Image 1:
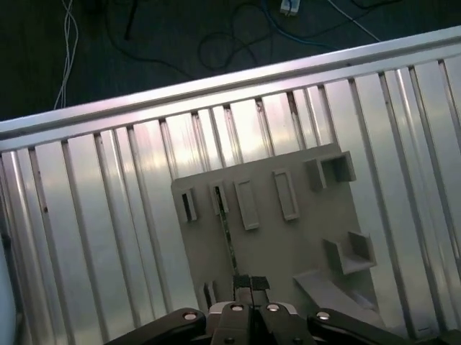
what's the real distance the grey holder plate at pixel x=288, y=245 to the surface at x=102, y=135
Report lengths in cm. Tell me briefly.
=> About 25.7 cm, straight-line.
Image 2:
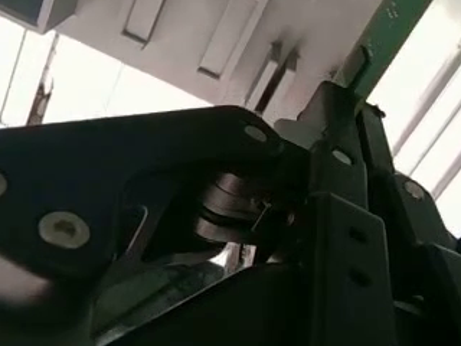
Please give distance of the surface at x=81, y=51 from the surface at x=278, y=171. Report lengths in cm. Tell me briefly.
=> Roughly 24.3 cm in a straight line.
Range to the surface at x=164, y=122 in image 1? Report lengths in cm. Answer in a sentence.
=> It's 34.8 cm away.
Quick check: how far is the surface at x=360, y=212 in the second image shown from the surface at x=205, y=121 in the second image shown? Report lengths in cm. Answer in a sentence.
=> I'd say 3.5 cm.
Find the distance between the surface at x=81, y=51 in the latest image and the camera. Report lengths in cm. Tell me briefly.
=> Maybe 33.2 cm.
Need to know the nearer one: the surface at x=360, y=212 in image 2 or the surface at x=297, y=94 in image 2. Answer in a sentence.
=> The surface at x=360, y=212 in image 2 is closer to the camera.
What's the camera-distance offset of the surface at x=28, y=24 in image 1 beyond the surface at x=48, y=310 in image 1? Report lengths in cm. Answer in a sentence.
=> My estimate is 84.6 cm.
